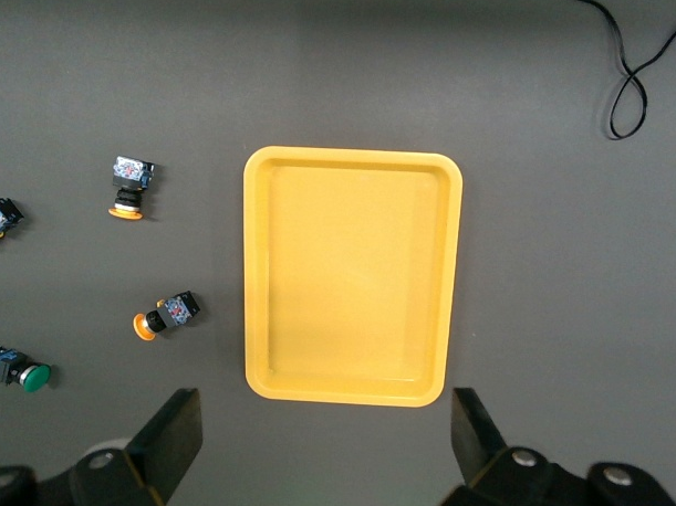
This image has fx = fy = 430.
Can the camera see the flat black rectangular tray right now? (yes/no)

no

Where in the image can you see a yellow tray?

(354,277)

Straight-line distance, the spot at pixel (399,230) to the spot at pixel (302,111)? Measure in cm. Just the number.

19.4

